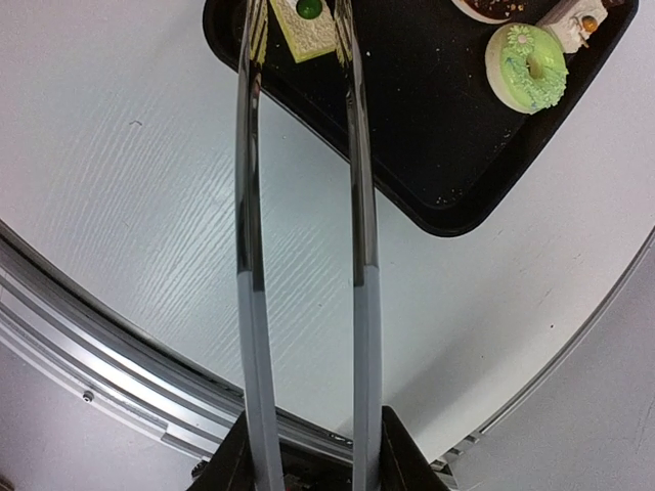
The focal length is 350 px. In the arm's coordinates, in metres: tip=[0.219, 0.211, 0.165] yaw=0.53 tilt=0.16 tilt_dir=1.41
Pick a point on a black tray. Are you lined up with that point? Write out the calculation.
Black tray: pixel (451, 148)
Where the gripper would land: (292, 241)
Offset right in the picture ~ 0.117 m
Offset up in the picture ~ 0.067 m
Picture right, in the arm's axes = (cos(yaw), sin(yaw)) = (cos(0.53), sin(0.53)) = (0.863, 0.506)
Picture up, in the arm's axes = (-sin(yaw), cos(yaw)) = (-0.506, 0.863)
Move = offset right * picture right + offset up * picture up = 0.117 * (0.863, 0.506) + 0.067 * (-0.506, 0.863) = (0.067, 0.117) m
Goal = tip + move = (0.219, 0.211) + (0.067, 0.117) = (0.286, 0.328) m
Length of the move = sqrt(0.067**2 + 0.117**2) = 0.135 m
Lined up (within 0.02 m)? 0.135 >= 0.02, so no
